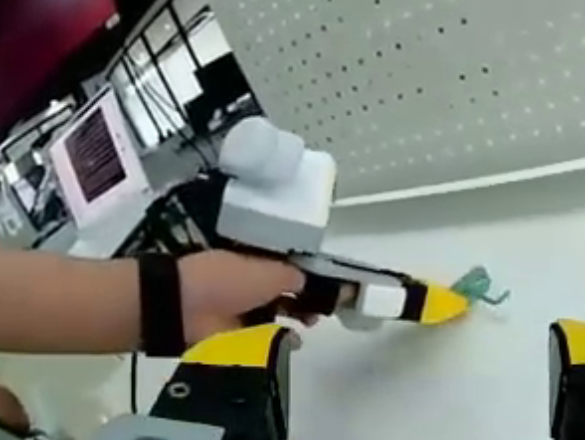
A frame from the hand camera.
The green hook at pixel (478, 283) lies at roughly 0.299 meters from the camera.
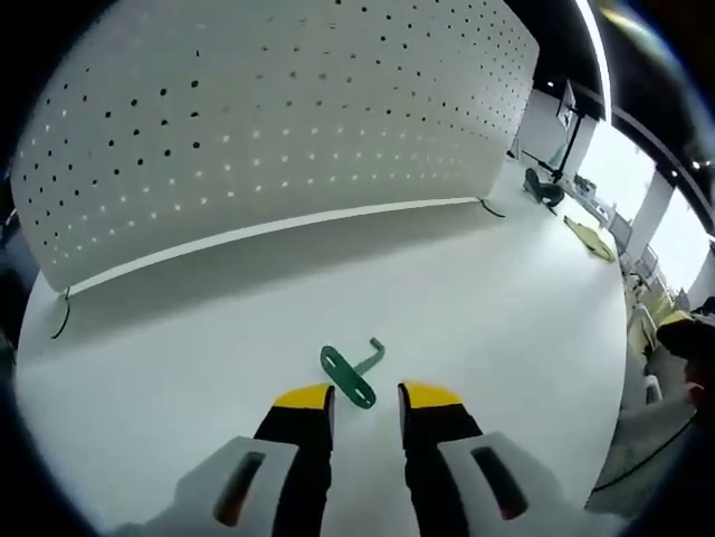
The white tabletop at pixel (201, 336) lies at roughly 0.135 meters from the camera.
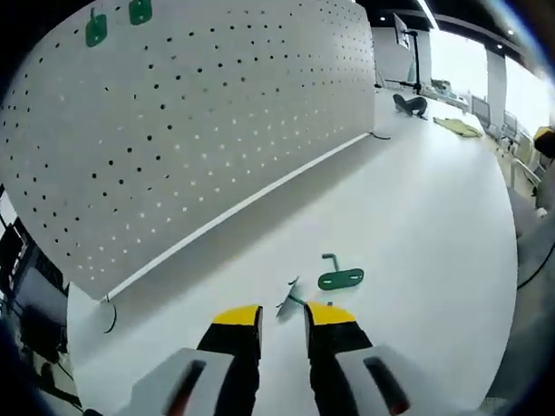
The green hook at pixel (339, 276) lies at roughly 0.158 meters from the camera.
